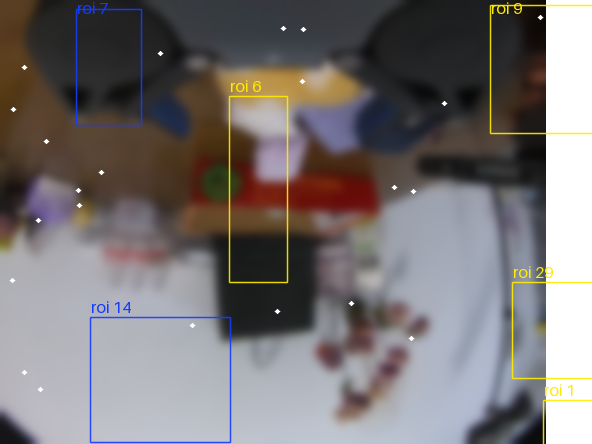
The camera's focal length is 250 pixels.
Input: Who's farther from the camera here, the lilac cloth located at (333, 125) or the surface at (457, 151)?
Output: The more distant is the surface at (457, 151).
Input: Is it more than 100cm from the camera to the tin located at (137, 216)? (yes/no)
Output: No
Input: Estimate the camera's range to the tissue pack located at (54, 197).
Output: That's 35.7cm.
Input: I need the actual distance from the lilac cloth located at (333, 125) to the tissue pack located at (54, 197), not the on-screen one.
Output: 50.5cm
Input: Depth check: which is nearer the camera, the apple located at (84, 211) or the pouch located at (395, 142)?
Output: Should be the pouch.
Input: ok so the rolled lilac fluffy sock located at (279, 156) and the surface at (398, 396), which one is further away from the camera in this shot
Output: The more distant is the surface at (398, 396).
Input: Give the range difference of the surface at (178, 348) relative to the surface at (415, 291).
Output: Roughly -27.3cm.
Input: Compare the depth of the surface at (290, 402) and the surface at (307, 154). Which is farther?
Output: The surface at (290, 402), it's more distant.
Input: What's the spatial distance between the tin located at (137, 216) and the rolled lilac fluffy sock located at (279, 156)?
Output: 41.1cm
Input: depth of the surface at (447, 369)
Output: Approximately 77.6cm.
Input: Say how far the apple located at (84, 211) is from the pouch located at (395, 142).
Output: Best guess: 58.1cm.
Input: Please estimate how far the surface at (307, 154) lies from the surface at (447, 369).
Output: It's about 125.4cm.
